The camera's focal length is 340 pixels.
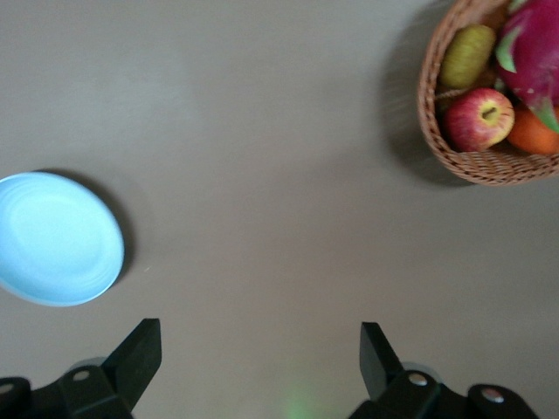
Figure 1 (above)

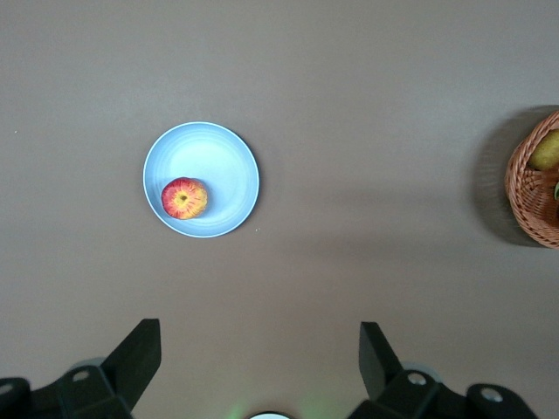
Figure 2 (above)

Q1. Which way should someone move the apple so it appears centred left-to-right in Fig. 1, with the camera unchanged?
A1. Left

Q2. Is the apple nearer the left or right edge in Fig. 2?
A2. Left

